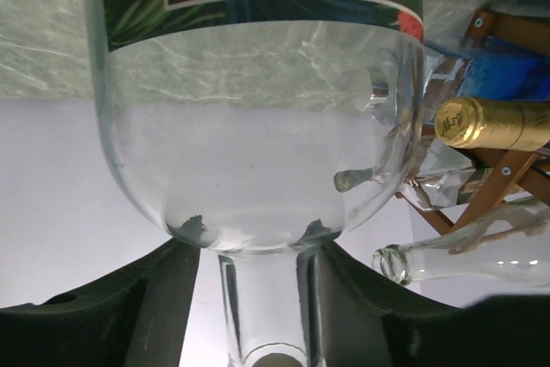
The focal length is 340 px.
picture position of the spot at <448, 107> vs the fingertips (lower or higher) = Higher.
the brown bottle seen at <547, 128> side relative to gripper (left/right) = Right.
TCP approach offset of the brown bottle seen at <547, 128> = 3 in.
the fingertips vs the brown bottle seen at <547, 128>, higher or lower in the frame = Lower.
